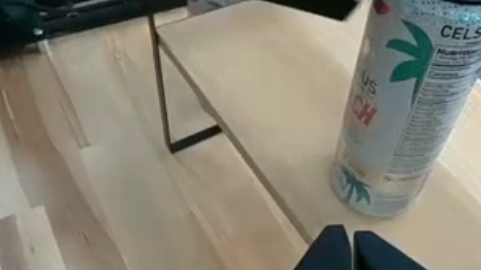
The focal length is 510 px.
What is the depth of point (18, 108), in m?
0.518
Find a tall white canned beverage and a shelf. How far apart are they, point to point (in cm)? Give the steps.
Tall white canned beverage: at (420, 75), depth ≈ 22.3 cm
Shelf: at (272, 112), depth ≈ 35.5 cm
Offset in the image plane ≈ 7.6 cm
Depth offset = 35.5 − 22.3 = 13.2 cm
Distance = √(offset in the image plane² + depth offset²) = √(7.6² + 13.2²) = 15.2 cm
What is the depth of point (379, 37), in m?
0.224
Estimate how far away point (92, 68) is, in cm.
56.5
